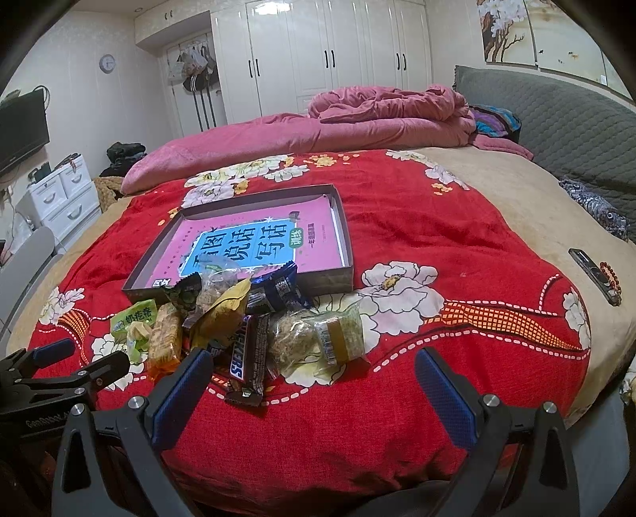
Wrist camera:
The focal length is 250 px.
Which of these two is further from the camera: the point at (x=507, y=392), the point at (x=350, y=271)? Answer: The point at (x=350, y=271).
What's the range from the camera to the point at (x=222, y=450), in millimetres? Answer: 141 mm.
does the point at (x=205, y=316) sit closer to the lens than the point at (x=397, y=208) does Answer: Yes.
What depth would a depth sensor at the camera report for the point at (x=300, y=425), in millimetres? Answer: 157 mm.
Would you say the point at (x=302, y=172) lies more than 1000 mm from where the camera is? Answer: No.
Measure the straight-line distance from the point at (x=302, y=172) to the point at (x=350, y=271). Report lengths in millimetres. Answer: 330 mm.
